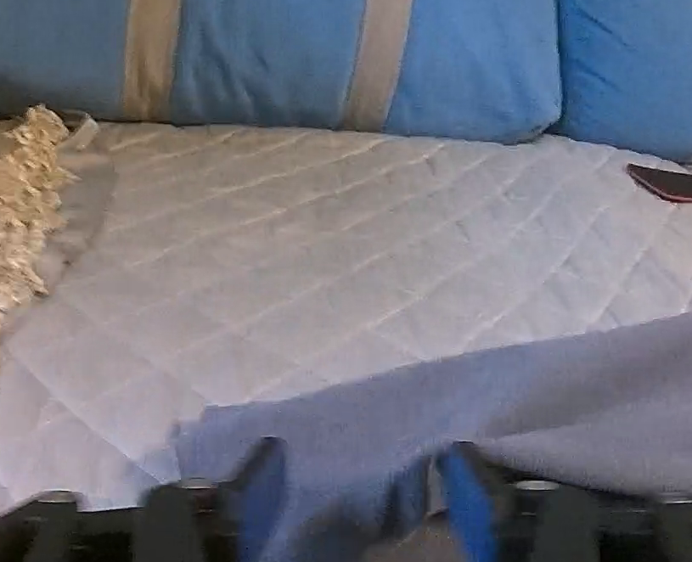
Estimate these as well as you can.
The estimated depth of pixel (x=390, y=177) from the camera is 50.7 centimetres.
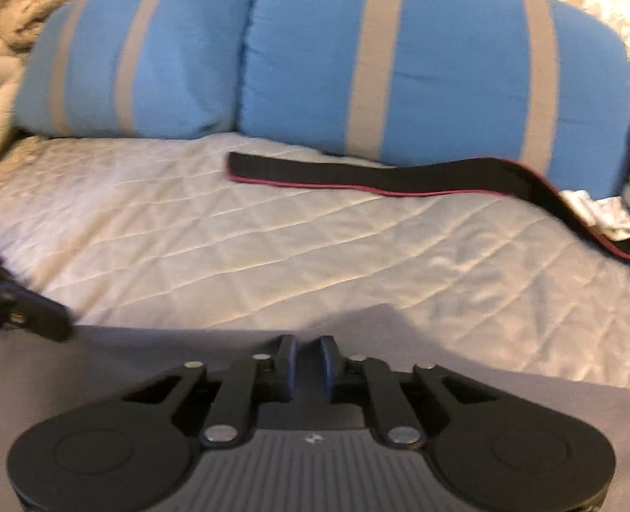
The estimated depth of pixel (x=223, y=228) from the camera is 27.1 centimetres.
